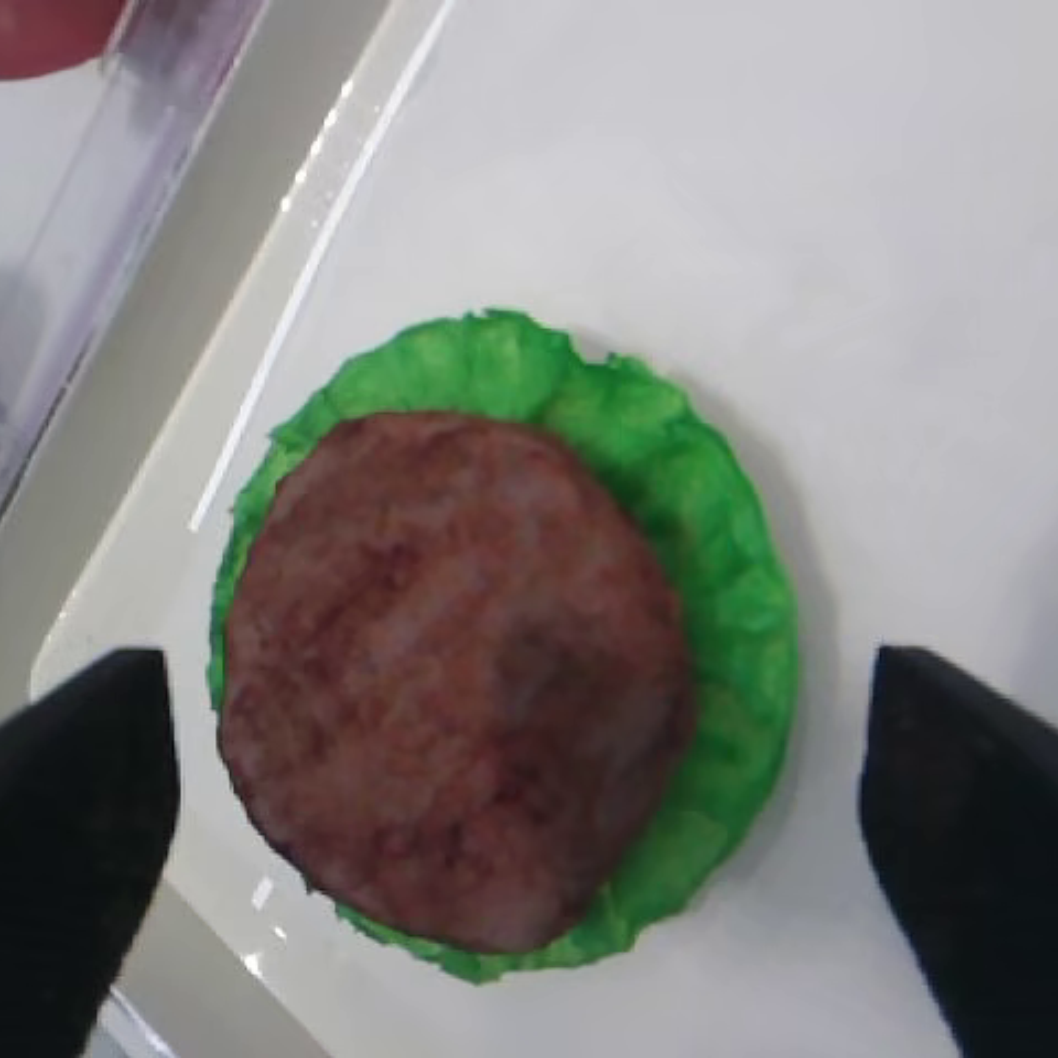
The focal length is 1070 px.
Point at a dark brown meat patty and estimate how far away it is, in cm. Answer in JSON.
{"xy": [459, 715], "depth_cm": 17.0}
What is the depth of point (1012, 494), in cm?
18.5
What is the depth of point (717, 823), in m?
0.18
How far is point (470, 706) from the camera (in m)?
0.17
